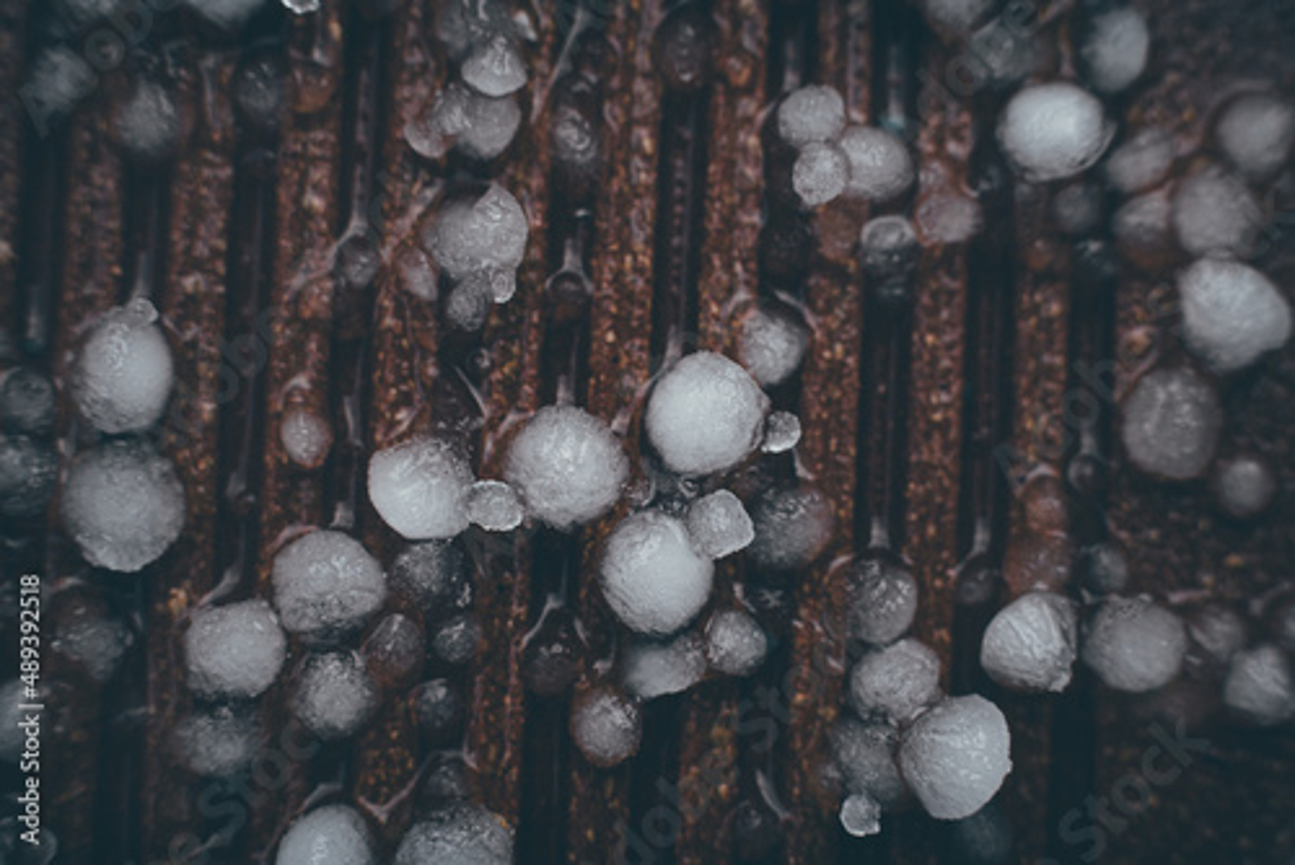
The camera sees the white ice ball near (653, 573) at a depth of 70 mm.
The direct distance between the frosted ice sphere near (123, 506) and the white ice ball near (653, 573) works out to 41 mm.
Measured from the camera, the frosted ice sphere near (123, 506) is 71 mm away.
The distance from the camera to the surface at (602, 213) comes out to 76 mm.
The surface at (682, 506) appears at a camera distance of 74 mm.
